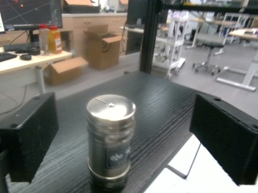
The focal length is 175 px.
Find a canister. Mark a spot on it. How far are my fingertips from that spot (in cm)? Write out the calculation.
Where the fingertips would meet: at (122, 106), depth ≈ 11.2 cm
Canister: at (110, 141), depth ≈ 13.5 cm
Ahead = object depth − fingertip depth = 13.5 − 11.2 = 2.3 cm
Right of the fingertips ≈ -0.7 cm
Down from the fingertips ≈ 2.8 cm
Distance = √(ahead² + right² + down²) = √(2.3² + (-0.7)² + 2.8²) = 3.7 cm
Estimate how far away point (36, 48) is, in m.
1.408
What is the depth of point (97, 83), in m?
2.427
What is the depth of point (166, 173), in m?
0.429
